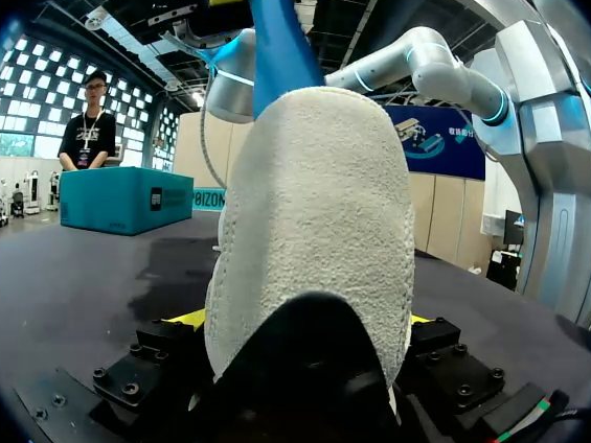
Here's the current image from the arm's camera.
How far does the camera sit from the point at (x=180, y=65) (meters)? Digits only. 4.7
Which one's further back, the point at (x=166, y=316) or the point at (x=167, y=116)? point at (x=167, y=116)
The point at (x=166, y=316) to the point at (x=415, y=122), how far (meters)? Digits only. 2.1
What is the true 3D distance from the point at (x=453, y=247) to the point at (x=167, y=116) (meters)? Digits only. 8.4
